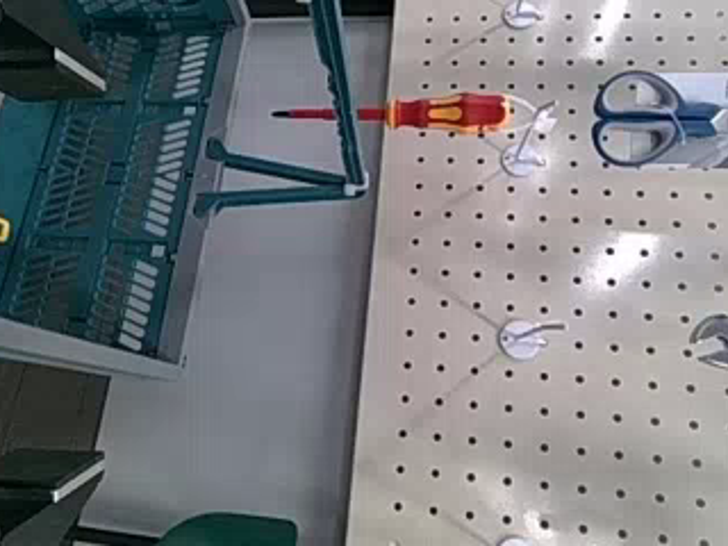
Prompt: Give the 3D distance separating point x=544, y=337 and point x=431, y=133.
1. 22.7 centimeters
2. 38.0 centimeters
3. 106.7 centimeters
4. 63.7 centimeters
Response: 1.

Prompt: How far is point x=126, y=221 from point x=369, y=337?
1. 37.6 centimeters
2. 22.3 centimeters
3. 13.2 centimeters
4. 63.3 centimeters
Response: 2.

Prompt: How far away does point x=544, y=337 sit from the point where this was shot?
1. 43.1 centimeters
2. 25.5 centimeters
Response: 1.

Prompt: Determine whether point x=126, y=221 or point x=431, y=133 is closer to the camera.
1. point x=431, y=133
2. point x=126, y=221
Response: 2.

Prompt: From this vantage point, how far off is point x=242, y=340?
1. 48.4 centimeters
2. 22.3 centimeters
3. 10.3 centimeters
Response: 1.

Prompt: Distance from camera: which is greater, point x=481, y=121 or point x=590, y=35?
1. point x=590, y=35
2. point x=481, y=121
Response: 1.

